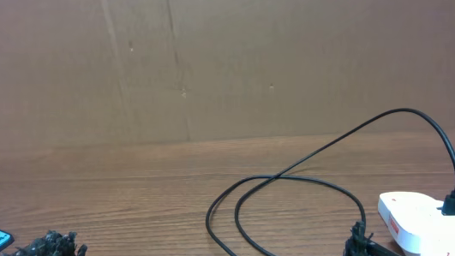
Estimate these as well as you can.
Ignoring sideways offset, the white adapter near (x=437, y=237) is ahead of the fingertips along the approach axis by 5.3 in.
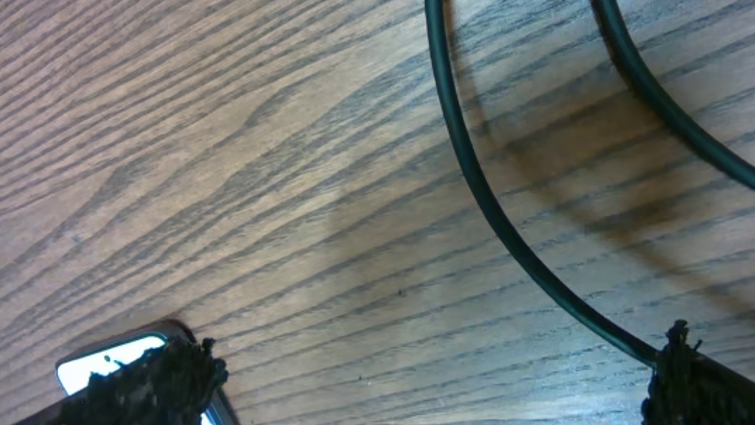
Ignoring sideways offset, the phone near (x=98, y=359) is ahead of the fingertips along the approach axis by 2.8 in.
